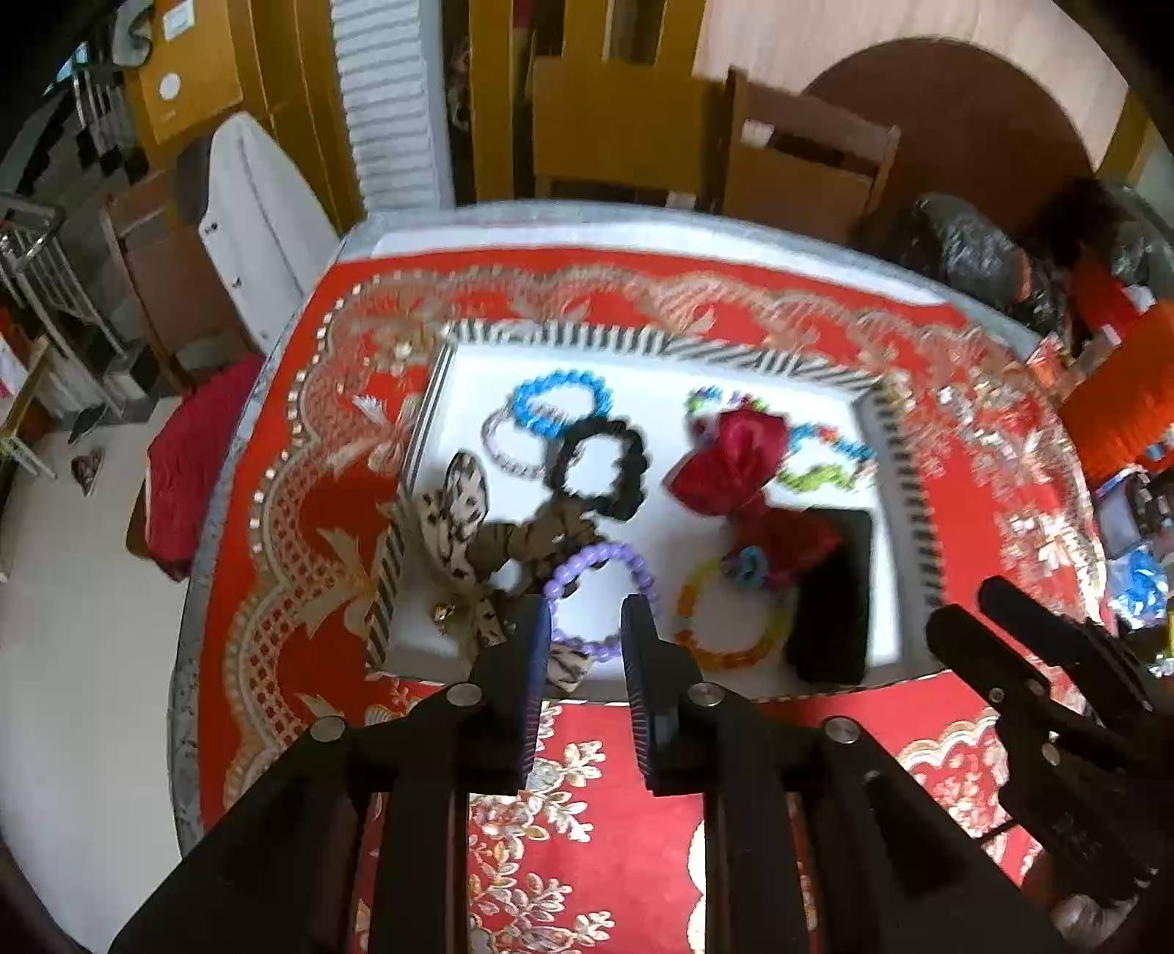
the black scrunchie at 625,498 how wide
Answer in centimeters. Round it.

That'd be about 5 cm.

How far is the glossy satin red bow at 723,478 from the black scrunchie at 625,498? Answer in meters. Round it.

Somewhere around 0.06 m.

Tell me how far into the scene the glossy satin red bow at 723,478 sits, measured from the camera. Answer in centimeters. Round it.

Looks like 26 cm.

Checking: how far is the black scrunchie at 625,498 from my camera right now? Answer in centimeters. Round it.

Looks like 26 cm.

